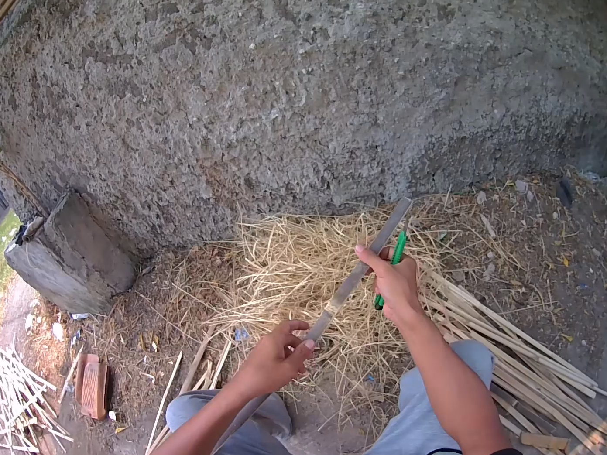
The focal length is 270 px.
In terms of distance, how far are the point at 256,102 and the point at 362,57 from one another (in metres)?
0.353

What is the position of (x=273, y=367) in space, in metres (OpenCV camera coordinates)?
(-0.038, 0.179, 0.310)

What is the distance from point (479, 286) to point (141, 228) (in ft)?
4.710

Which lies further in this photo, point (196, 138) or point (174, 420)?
point (196, 138)

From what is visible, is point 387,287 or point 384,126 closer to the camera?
point 387,287

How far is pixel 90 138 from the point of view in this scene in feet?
2.367

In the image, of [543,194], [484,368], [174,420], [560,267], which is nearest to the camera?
[484,368]

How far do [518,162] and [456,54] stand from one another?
0.702 meters

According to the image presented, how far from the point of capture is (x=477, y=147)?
0.946 meters

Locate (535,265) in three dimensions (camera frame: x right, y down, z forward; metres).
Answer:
(0.965, 0.154, 0.801)

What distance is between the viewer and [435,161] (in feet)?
3.199

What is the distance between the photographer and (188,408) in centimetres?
37.2

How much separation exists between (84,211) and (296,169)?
0.958 metres

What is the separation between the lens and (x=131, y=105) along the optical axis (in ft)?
2.258

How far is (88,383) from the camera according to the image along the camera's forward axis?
812mm

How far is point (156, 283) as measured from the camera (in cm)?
108.8

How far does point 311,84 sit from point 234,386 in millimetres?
783

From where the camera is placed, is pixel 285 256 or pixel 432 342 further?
pixel 285 256

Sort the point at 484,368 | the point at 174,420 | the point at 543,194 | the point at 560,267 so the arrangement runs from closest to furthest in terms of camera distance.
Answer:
the point at 484,368 < the point at 174,420 < the point at 560,267 < the point at 543,194

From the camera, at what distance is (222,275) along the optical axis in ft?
3.618

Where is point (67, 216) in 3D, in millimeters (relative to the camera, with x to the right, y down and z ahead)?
(-984, -51, 801)

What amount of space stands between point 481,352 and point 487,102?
942 mm

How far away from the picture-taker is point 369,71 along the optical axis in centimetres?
71.2
